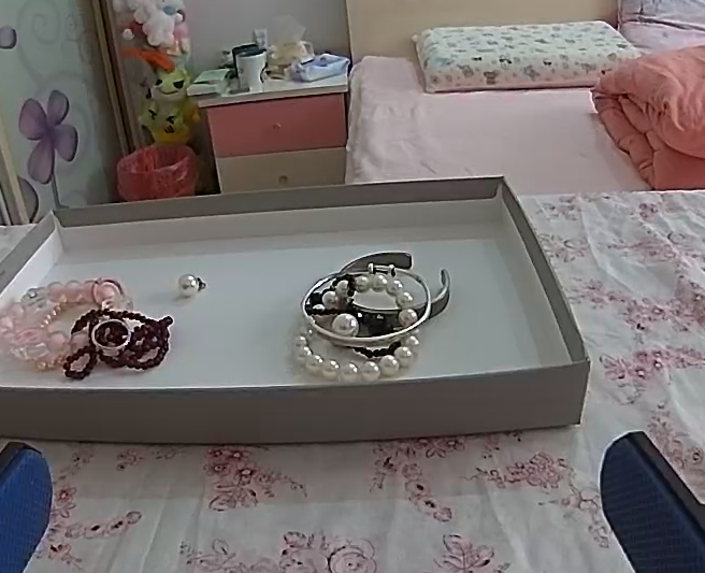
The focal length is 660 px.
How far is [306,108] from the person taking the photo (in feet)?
6.396

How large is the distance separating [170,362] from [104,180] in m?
2.023

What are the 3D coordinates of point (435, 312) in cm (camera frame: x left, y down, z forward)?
(-4.4, 1.4, 35.2)

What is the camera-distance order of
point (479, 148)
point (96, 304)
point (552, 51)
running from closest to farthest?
point (96, 304) < point (479, 148) < point (552, 51)

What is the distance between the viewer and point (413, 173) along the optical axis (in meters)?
1.316

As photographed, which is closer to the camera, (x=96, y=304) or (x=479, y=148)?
(x=96, y=304)

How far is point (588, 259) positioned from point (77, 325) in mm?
306

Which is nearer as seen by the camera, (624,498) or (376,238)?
(624,498)

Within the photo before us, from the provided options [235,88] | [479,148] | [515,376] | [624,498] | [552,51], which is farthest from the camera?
[235,88]

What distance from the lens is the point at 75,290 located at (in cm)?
38.3

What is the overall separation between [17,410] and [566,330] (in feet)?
0.829

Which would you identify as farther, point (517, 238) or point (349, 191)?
point (349, 191)

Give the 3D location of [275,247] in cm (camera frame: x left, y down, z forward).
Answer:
(5.0, -2.5, 43.1)

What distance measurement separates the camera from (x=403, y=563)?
223mm

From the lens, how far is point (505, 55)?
1743 mm

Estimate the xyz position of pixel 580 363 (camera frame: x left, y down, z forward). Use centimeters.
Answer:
(-9.1, 3.2, 25.4)

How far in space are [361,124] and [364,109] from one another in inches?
4.58

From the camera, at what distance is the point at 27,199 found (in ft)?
5.425

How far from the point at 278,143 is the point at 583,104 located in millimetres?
922

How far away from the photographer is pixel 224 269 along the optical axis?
0.416m

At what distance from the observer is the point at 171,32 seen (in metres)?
2.007

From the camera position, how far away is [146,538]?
23.7 cm

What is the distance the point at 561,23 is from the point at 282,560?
2182mm
